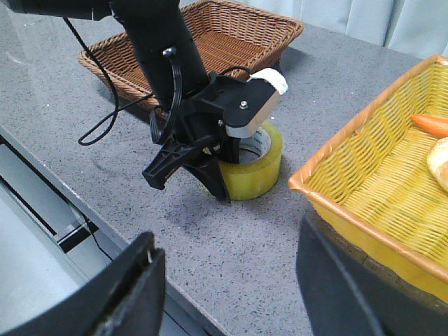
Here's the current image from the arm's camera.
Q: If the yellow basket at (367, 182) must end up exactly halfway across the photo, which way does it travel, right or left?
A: Left.
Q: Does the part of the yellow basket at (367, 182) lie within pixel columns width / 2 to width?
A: Yes.
